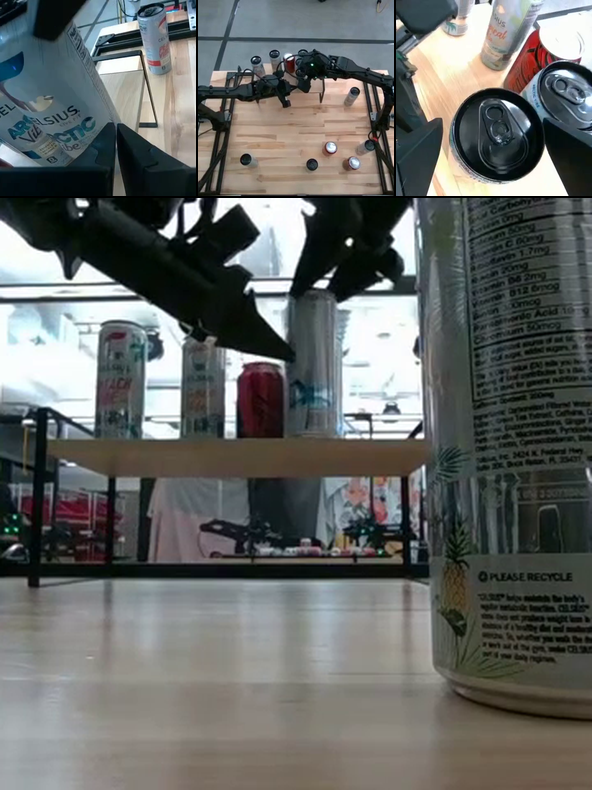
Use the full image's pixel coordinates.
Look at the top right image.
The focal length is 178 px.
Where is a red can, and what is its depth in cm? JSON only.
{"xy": [554, 47], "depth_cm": 18.3}
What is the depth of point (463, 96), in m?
0.277
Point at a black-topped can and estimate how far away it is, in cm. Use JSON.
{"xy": [497, 133], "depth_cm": 10.1}
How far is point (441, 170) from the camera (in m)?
0.360
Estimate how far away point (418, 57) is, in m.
0.294
